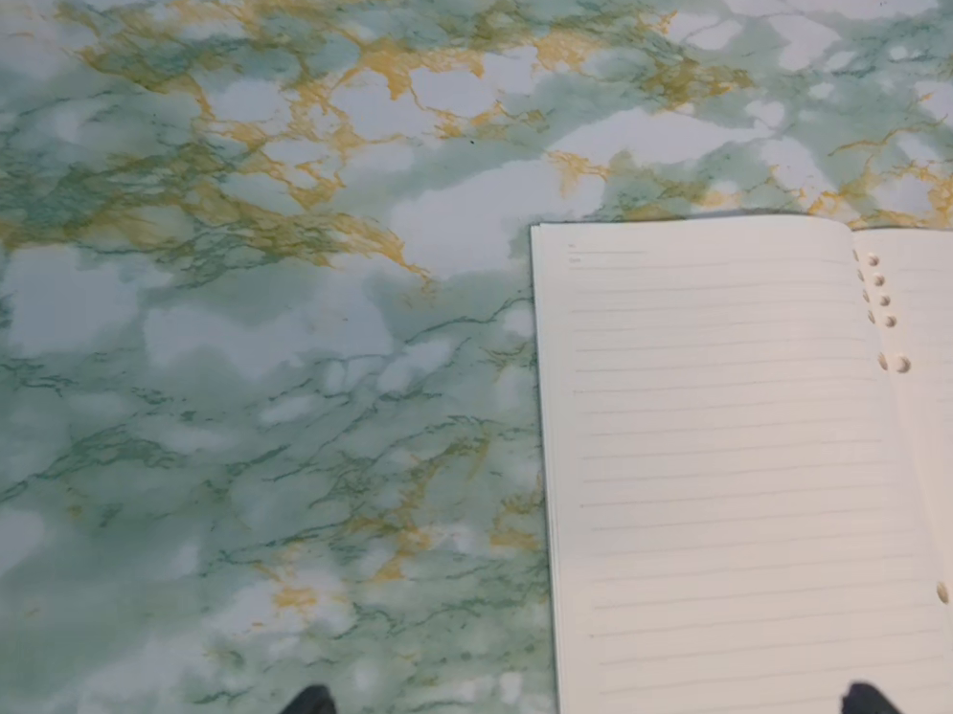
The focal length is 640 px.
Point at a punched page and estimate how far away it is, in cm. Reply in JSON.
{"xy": [746, 574], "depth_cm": 23.4}
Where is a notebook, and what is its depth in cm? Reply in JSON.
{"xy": [880, 467], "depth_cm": 25.7}
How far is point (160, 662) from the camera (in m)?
0.196
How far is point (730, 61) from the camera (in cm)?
33.9
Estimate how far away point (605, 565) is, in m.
0.226
